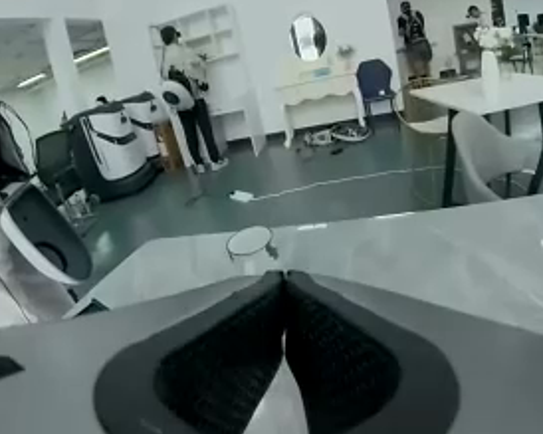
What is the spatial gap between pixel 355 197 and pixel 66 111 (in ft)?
12.321

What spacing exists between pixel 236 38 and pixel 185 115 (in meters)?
1.167

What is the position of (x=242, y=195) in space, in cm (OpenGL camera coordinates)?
(-26.2, 19.2, -273.8)

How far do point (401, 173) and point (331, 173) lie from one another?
0.622 m

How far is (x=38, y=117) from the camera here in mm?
6201

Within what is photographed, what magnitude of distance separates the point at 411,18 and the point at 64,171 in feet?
20.043

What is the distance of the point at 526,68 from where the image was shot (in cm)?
463.3

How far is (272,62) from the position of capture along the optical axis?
11.081 feet

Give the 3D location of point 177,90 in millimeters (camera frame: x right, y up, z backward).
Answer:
(-1107, 1404, -3123)

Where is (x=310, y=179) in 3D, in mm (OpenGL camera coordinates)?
(350, 332, -2686)

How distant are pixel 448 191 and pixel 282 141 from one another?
97.92 inches

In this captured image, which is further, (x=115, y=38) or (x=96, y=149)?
(x=115, y=38)

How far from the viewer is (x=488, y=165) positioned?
0.881 m

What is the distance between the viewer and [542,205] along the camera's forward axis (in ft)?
1.552

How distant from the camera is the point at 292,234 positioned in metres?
0.664

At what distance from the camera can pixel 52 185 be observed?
8.041 ft

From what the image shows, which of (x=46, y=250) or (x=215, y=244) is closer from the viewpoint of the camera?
(x=215, y=244)

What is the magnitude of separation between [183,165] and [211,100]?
0.950 meters

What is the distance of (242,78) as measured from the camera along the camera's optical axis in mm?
3466

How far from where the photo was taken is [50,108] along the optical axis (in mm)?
6345

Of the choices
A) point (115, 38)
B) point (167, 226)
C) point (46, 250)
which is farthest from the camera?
point (115, 38)

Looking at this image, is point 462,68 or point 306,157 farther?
point 462,68

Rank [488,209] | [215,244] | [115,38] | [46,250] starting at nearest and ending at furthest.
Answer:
[488,209]
[215,244]
[46,250]
[115,38]
